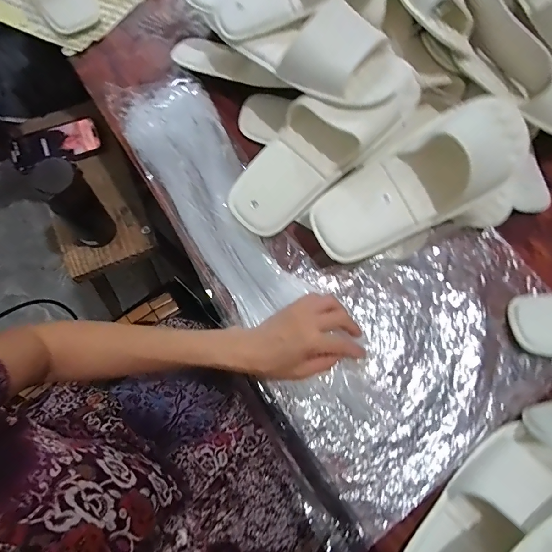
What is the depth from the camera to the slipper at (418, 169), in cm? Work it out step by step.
Edge pixels: (322, 249), (522, 116)
Real span across the line of sight ~ 27.2 cm
Span in the image = sqrt((522 - 322)**2 + (249 - 116)**2) = 240 px
Focal length ~ 360 px
Depth = focal length * real span / span in the image = 360 * 27.2 / 240 = 40.8 cm
